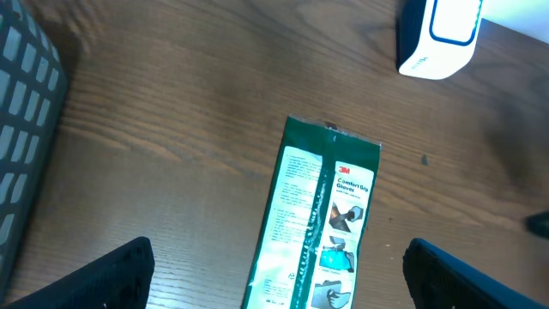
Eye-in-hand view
Compared with the jaws, is the pale green packet @ (307, 250) on the left or the right?

right

How far in front of the tool tip does the pale green packet @ (307, 250) sit along the approach axis, ignoring sideways offset? In inches, please. Digits only.

7.4

